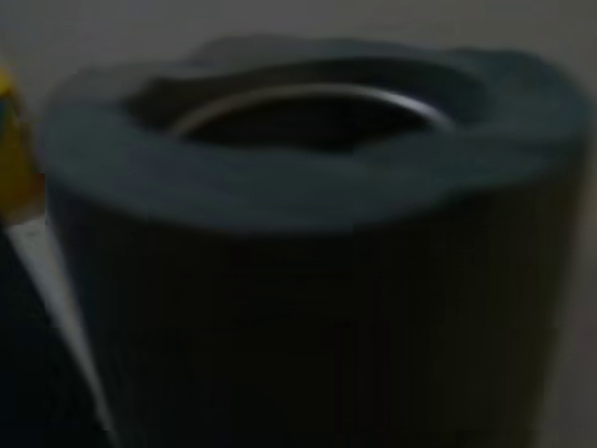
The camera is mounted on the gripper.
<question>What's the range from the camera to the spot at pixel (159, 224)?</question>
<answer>Approximately 10.3 centimetres.</answer>
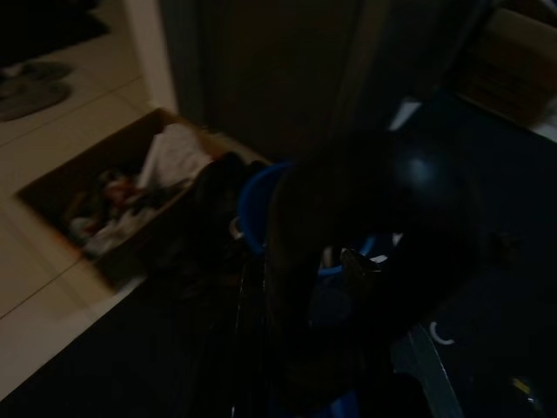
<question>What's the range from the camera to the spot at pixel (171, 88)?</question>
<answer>Approximately 99.5 centimetres.</answer>
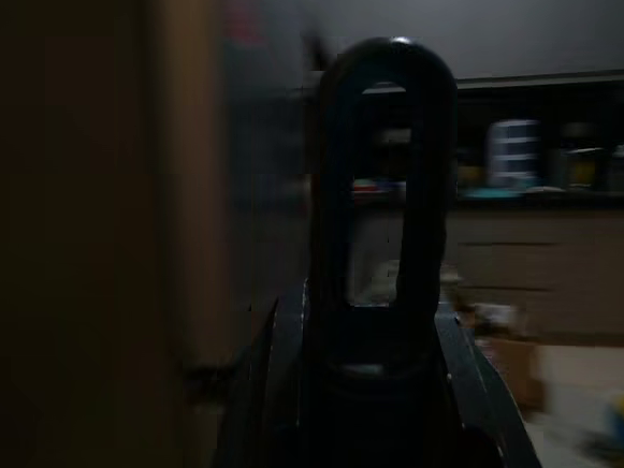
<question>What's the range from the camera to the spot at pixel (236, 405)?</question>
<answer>Approximately 6.8 centimetres.</answer>
